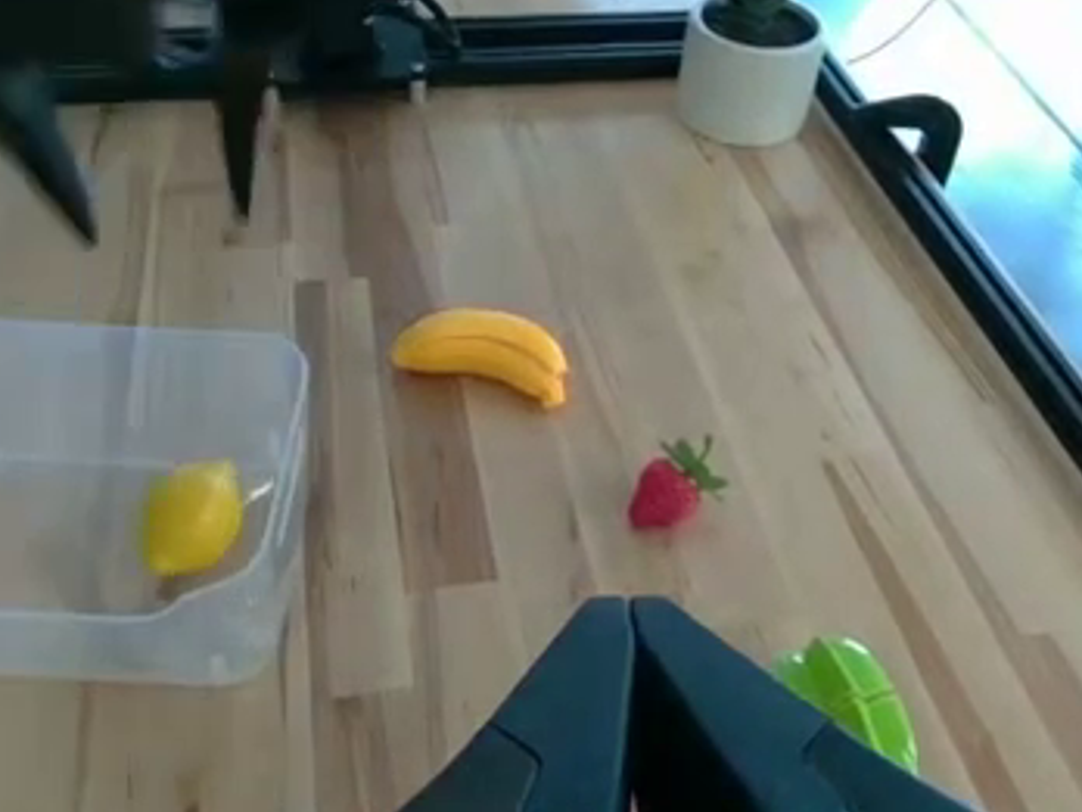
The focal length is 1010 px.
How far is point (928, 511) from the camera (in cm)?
51.4
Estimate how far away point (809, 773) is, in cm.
6.8
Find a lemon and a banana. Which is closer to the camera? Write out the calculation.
Lemon: at (194, 514), depth ≈ 45.0 cm
Banana: at (477, 356), depth ≈ 53.8 cm
Comparison: 45.0 < 53.8
Closer: lemon
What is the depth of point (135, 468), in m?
0.50
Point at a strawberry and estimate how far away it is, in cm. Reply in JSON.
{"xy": [679, 477], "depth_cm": 48.8}
